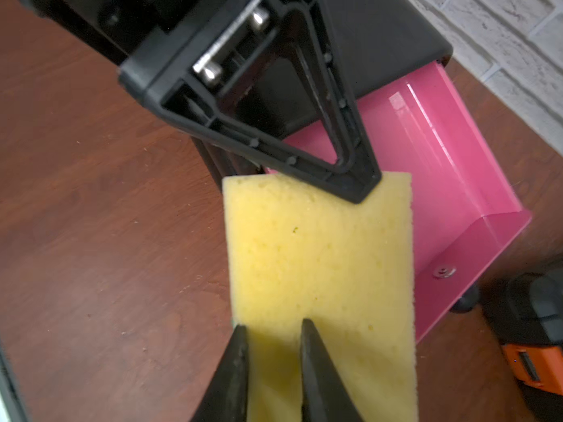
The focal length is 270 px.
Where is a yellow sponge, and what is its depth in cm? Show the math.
Position in the image: (318, 252)
Edges: (231, 305), (413, 299)
Apparent size = √((413 - 231)² + (305 - 299)²) = 182 px
Actual size ≈ 6.6 cm
Distance from the camera = focal length · actual size / apparent size = 270 · 6.6 / 182 = 9.8 cm
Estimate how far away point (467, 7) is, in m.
0.433
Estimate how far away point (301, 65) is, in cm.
10.4
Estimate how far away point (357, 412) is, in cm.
6.0
